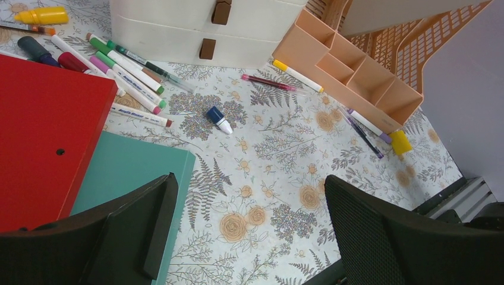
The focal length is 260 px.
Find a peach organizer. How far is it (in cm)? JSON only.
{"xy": [315, 50], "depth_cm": 49.0}
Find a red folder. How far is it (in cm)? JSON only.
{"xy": [56, 100], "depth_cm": 30.4}
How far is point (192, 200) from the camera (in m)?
0.354
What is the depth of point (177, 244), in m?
0.325
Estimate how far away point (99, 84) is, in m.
0.327
